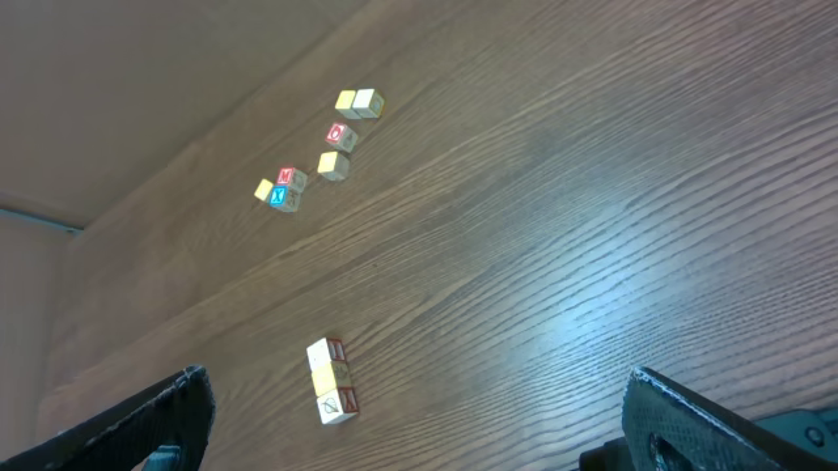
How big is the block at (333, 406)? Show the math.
Actual size ≈ 4.1 cm
Endpoints: (320, 410), (357, 401)
Size in pixels = √((357 - 320)² + (410 - 401)²) = 38 px
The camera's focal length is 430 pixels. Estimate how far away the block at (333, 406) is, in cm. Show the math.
Depth = focal length · actual size / size in pixels = 430 · 4.1 / 38 = 46.4 cm
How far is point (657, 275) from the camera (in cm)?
37.0
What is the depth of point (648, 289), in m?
0.370
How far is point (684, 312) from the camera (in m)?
0.351
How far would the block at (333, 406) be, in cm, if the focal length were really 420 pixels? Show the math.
Depth = focal length · actual size / size in pixels = 420 · 4.1 / 38 = 45.3 cm
